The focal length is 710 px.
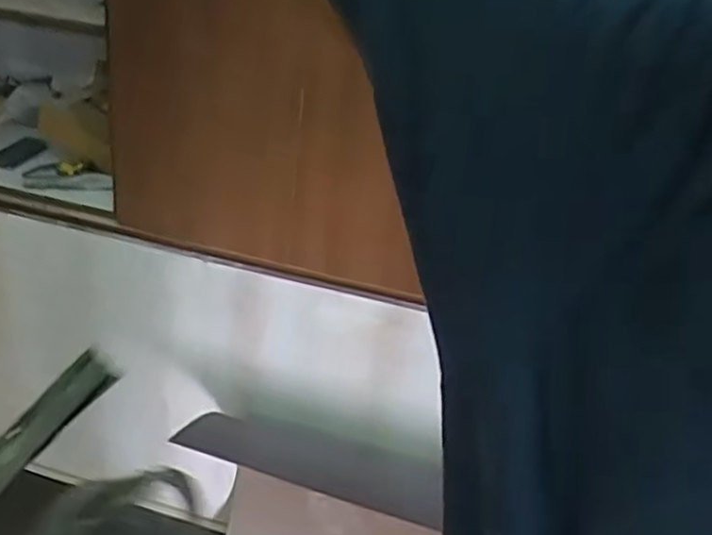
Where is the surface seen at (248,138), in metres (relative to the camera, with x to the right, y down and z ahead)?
(-0.179, -0.215, 1.164)

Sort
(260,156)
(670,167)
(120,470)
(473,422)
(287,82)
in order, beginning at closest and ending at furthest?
1. (670,167)
2. (473,422)
3. (287,82)
4. (260,156)
5. (120,470)

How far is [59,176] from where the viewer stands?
1.313 metres

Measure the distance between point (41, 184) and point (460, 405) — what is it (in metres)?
1.227

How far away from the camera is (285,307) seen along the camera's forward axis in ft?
4.052

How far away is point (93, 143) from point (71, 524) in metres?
0.783

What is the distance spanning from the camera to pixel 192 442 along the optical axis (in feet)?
3.466

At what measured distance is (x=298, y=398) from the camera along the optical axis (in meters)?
1.339

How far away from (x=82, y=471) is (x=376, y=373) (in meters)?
0.711

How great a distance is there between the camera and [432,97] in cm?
24.8

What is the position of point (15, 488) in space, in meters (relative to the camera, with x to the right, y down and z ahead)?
(-0.700, 0.453, 1.443)

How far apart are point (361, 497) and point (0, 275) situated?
0.757 meters

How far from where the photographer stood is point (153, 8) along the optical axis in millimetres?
960

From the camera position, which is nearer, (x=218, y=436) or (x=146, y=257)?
(x=218, y=436)

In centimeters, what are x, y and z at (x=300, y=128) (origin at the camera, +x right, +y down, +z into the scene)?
(-9.0, -22.3, 112.7)

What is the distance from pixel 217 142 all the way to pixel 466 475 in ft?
3.281

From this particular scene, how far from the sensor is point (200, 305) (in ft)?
4.133

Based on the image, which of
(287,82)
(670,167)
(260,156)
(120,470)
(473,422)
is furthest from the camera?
(120,470)

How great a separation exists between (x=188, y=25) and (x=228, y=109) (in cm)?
17.8

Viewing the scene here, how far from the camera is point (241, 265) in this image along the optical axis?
3.958 ft

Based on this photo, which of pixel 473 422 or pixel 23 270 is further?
pixel 23 270

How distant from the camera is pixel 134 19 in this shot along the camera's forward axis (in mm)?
993

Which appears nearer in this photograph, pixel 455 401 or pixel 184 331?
pixel 455 401
